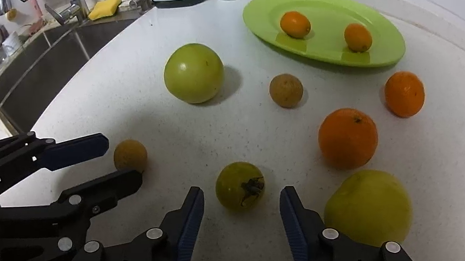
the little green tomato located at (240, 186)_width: 0.027 meters
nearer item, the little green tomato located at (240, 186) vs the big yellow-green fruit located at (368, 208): The big yellow-green fruit
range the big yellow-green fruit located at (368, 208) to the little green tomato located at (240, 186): 0.067 meters
